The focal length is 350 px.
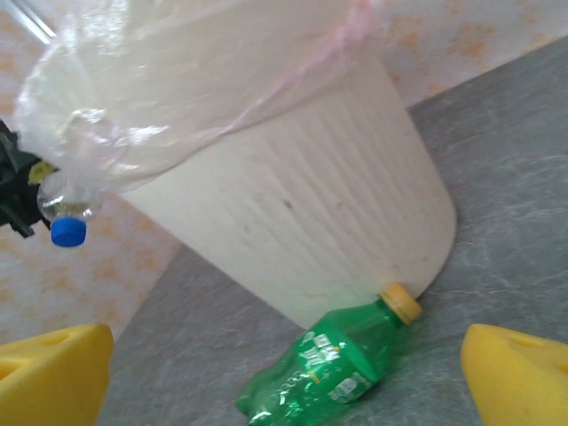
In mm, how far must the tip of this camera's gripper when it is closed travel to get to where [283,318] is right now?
316

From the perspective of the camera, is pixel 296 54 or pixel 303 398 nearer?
pixel 296 54

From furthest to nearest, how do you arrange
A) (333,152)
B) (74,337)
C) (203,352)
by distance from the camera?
(203,352)
(333,152)
(74,337)

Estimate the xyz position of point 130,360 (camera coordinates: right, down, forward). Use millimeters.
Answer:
(-266, 254, 581)

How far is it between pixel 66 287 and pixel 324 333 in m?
0.662

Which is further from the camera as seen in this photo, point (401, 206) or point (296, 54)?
point (401, 206)

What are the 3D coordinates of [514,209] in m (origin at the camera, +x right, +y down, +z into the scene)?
(0.196, -0.001, 0.297)

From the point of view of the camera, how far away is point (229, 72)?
0.177 m

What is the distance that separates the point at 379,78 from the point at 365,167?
0.065 metres

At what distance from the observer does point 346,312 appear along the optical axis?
275mm

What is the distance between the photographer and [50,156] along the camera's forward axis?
0.701 feet

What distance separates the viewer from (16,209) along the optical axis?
1.157ft

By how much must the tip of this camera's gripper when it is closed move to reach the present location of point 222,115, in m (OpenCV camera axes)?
(-0.036, -0.086, 0.094)

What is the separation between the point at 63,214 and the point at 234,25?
318 millimetres

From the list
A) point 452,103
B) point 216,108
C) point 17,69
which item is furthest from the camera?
point 17,69

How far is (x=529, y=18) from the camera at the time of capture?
1.489ft

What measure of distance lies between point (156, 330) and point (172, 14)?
1.826ft

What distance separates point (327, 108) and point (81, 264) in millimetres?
720

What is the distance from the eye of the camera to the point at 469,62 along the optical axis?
1.682 ft

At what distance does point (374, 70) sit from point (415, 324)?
0.655 ft

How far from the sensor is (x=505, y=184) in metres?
0.322

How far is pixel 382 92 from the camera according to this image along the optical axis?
247mm

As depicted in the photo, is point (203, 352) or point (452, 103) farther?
point (452, 103)

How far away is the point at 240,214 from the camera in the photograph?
227 millimetres

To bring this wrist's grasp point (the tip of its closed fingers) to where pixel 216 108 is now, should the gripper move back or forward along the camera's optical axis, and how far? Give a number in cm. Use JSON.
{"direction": "forward", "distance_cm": 9.1}

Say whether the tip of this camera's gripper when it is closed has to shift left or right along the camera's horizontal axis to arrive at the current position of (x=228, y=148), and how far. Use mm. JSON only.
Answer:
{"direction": "left", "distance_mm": 34}

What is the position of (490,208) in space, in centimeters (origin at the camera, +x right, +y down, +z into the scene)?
(18.5, -0.2, 31.4)
